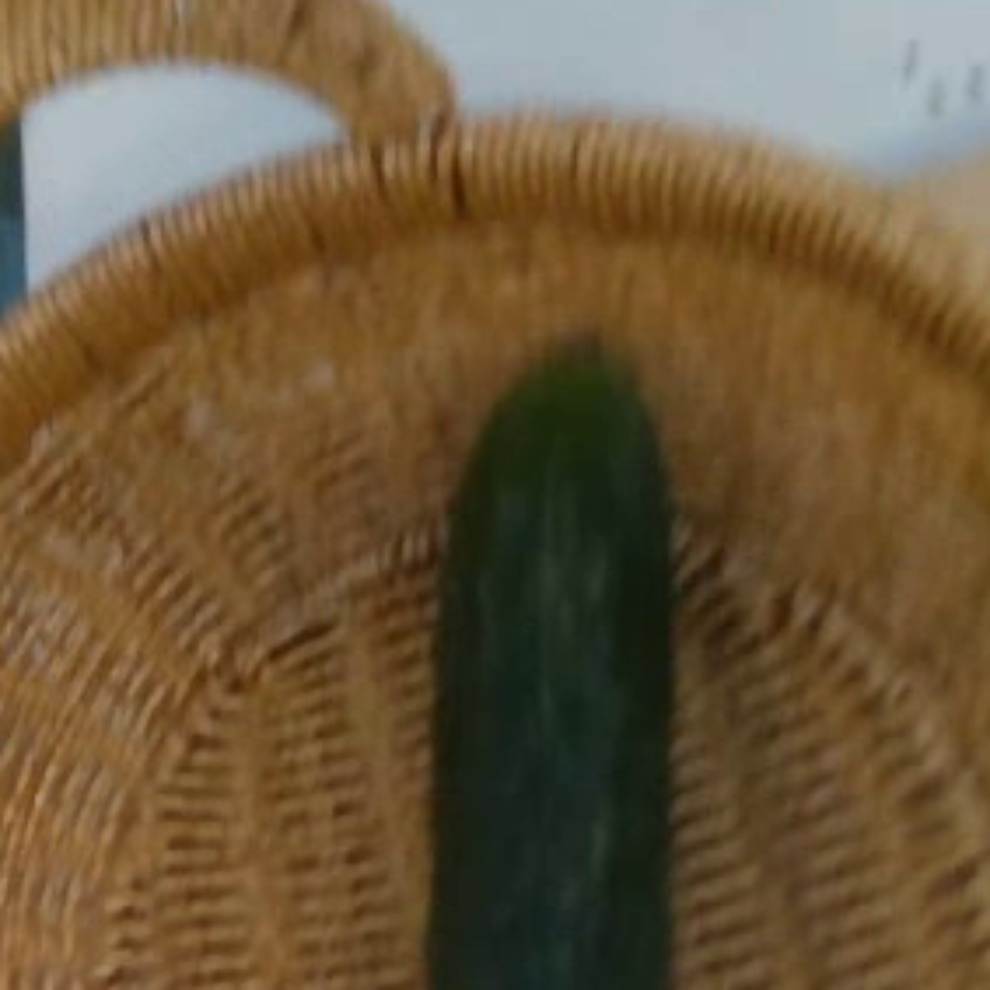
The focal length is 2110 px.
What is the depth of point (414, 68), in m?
0.315
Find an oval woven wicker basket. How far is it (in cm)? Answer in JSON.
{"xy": [50, 946], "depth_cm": 39.7}
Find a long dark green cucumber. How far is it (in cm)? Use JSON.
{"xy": [557, 914], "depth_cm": 32.0}
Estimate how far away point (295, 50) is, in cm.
31.4
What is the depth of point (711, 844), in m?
0.355
